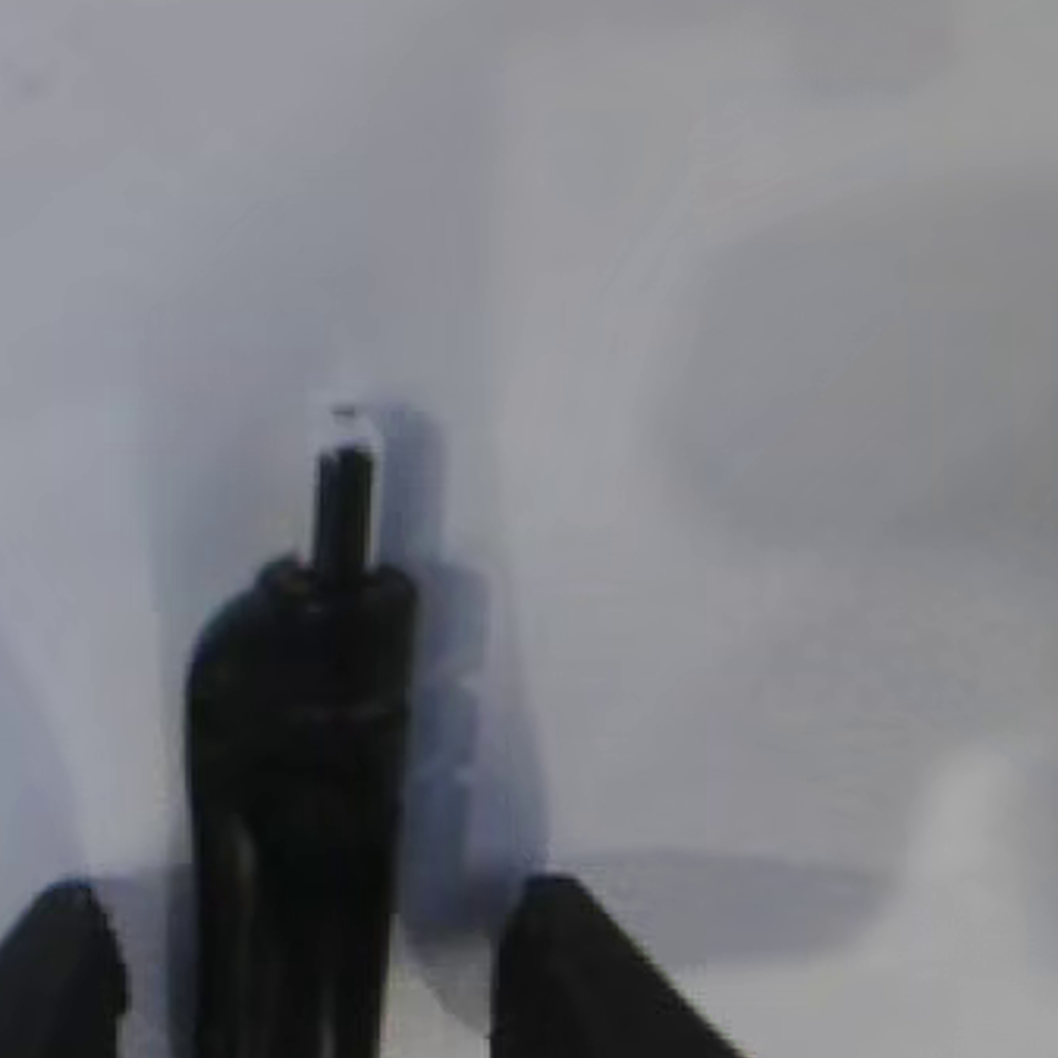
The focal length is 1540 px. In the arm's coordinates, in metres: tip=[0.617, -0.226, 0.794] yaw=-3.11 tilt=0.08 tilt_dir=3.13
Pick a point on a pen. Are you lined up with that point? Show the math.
Pen: pixel (299, 670)
Where the gripper would land: (295, 926)
Offset right in the image ≈ 0.000 m
Offset up in the image ≈ 0.026 m
Image right, in the arm's axes = (cos(yaw), sin(yaw)) = (cos(-3.11), sin(-3.11)) = (-1.000, -0.032)
Image up, in the arm's axes = (-sin(yaw), cos(yaw)) = (0.032, -1.000)
Move = offset right × image right + offset up × image up = 0.000 × (-1.000, -0.032) + 0.026 × (0.032, -1.000) = (0.001, -0.026) m
New position = tip + move = (0.617, -0.226) + (0.001, -0.026) = (0.618, -0.252) m
Distance to move = √(0.001² + (-0.026)²) = 0.026 m
Lined up (within 0.02 m)? 0.026 ≥ 0.02, so no
